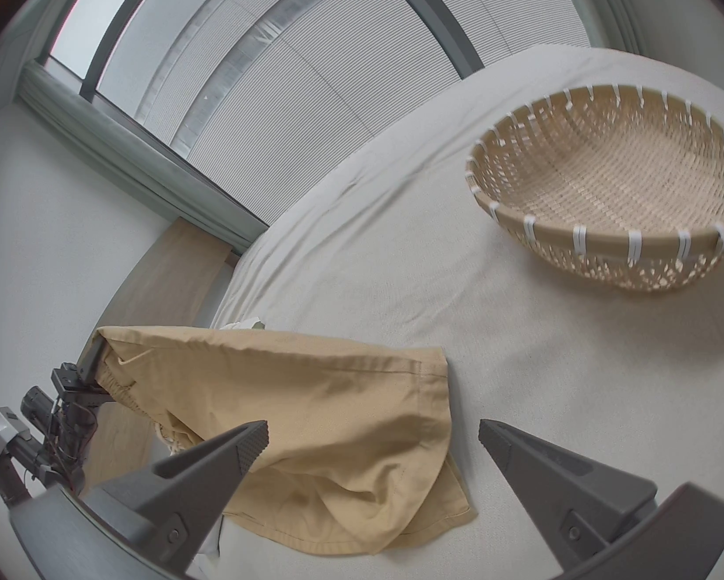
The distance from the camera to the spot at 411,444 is 12.7 cm.
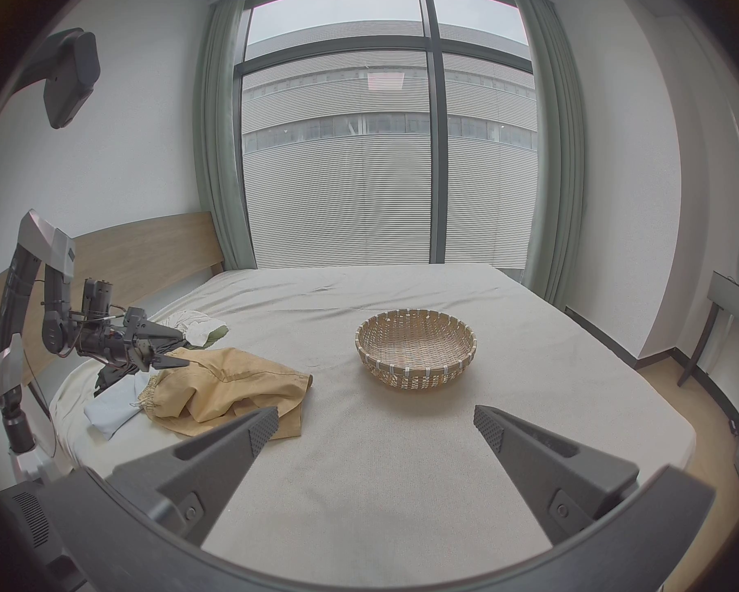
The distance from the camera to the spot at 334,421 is 35.1 cm.
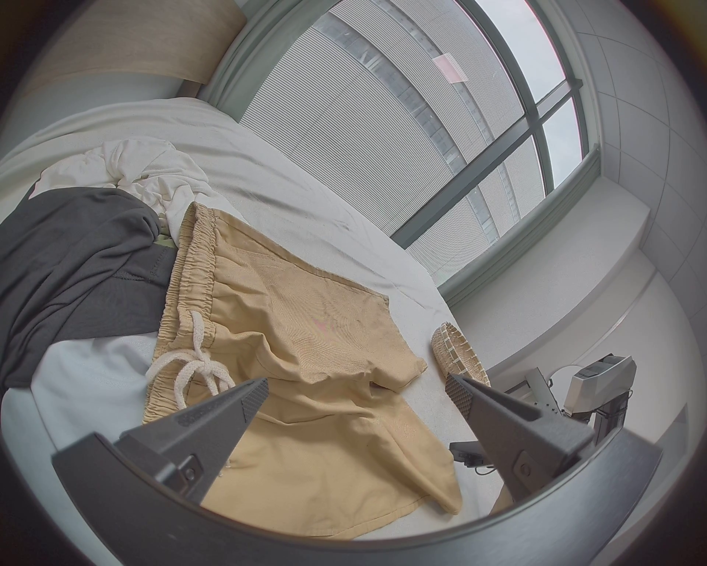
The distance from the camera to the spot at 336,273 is 44.0 cm.
